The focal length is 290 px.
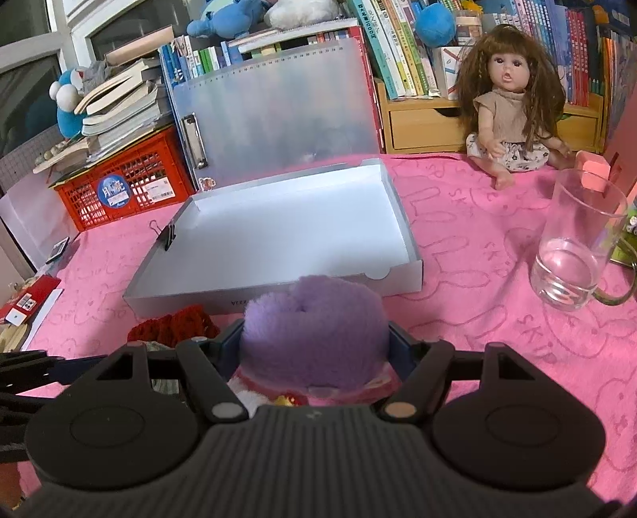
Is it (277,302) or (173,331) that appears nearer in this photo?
(277,302)

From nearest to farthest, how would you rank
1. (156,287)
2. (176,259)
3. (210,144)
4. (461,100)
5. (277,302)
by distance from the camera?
1. (277,302)
2. (156,287)
3. (176,259)
4. (461,100)
5. (210,144)

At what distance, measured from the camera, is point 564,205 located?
0.518 feet

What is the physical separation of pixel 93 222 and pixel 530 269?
817mm

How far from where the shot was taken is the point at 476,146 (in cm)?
36.5

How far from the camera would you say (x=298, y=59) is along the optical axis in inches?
15.47

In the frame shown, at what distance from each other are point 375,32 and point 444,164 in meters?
0.263

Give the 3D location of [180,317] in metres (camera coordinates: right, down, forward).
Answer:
(-0.107, 0.051, 0.216)

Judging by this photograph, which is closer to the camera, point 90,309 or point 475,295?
point 475,295

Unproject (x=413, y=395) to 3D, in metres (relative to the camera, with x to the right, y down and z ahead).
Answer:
(0.023, 0.034, 0.062)

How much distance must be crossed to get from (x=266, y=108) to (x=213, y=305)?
33.4cm

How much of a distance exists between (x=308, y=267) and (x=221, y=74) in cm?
35.5

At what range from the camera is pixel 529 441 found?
0.124 feet

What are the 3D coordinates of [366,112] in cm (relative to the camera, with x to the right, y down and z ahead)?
(8.1, -22.4, 43.0)

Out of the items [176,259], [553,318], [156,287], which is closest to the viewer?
[553,318]

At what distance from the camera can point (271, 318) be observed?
0.118 metres

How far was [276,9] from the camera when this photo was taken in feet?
1.329

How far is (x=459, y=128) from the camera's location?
436mm

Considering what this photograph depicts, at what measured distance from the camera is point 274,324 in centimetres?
11.6

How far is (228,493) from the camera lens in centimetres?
3.3

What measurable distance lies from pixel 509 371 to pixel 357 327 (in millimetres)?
62

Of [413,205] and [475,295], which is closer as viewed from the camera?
[475,295]

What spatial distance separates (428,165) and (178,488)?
1.536ft
